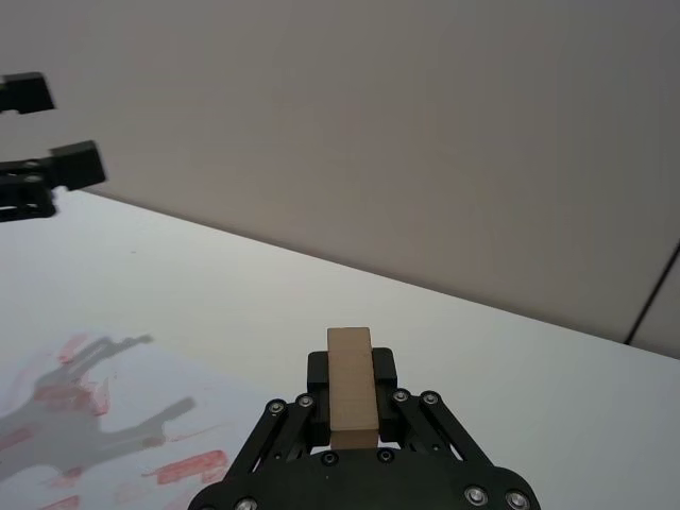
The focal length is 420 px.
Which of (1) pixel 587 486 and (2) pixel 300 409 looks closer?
(2) pixel 300 409

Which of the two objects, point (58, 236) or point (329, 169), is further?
point (58, 236)

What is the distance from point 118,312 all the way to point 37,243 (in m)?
0.175

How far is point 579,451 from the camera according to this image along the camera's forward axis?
291 millimetres

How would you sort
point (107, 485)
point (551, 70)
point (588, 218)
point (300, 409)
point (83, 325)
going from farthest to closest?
point (83, 325), point (588, 218), point (551, 70), point (107, 485), point (300, 409)

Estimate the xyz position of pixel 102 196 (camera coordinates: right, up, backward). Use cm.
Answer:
(-33.2, 8.4, -58.4)

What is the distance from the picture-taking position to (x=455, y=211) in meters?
0.388

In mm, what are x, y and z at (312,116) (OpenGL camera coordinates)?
(-24, 133, -401)

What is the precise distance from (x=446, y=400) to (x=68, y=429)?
28.0 cm

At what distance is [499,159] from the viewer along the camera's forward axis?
0.348m

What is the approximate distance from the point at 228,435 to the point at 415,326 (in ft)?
0.613

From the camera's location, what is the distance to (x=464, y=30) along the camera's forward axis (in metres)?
0.312

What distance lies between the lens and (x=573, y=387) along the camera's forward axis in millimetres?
334

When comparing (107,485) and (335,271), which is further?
(335,271)

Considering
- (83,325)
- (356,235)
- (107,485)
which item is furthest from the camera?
(356,235)

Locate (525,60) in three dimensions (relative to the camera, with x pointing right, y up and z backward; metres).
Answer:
(0.137, 0.143, -0.304)

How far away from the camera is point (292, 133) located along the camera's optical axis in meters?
0.420

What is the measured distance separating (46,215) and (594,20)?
343 millimetres

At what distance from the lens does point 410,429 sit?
0.133 meters

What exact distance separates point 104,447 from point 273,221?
0.915 ft

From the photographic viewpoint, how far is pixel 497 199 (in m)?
0.365

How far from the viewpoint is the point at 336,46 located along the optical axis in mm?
358

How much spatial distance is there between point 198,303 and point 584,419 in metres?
0.343
